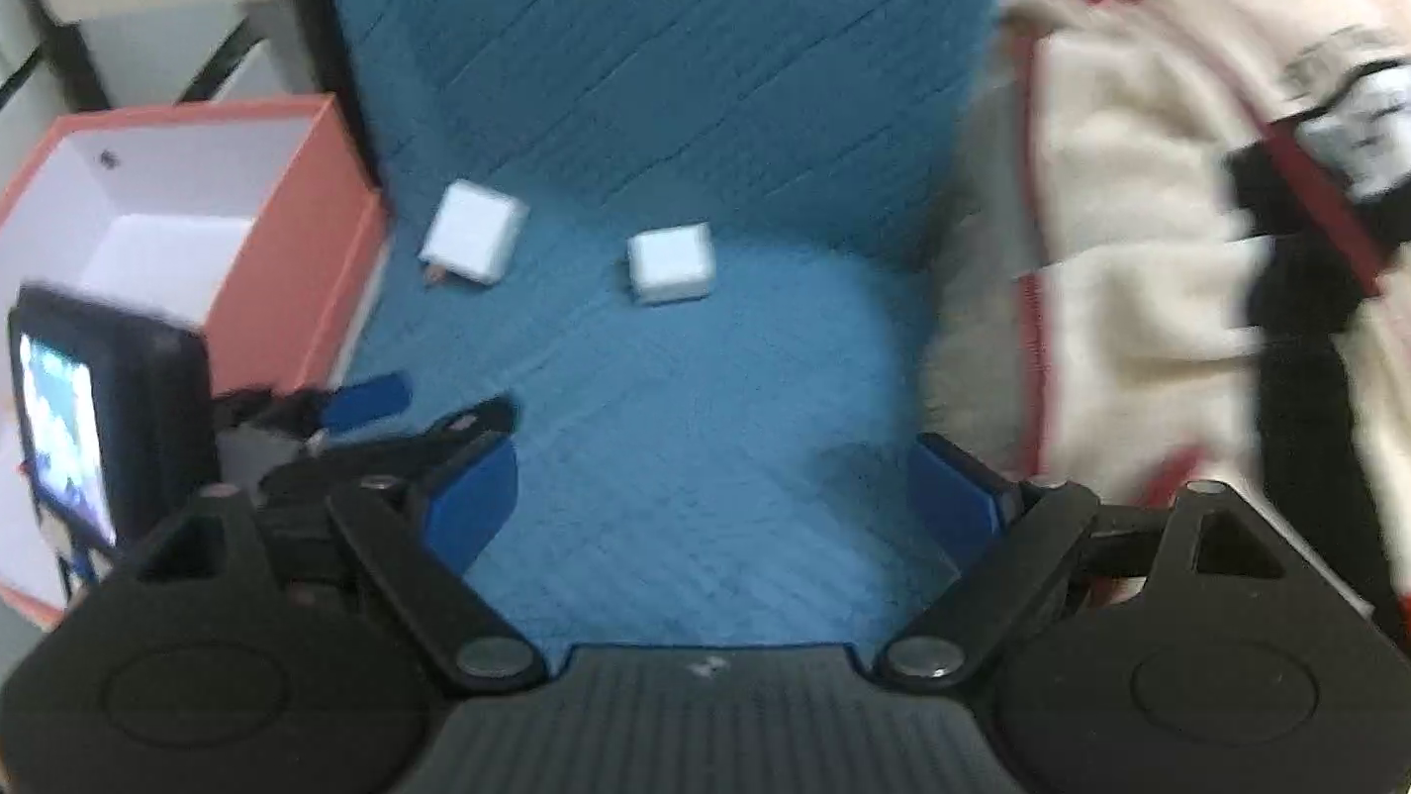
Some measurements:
Left or right: which way does the small cube charger travel to reach the pink box seen at x=285, y=211 in this shot? Answer in JSON.
=> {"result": "left"}
Fingers open to 90 millimeters. Is the small cube charger too wide for them? Answer in JSON.
=> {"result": false}
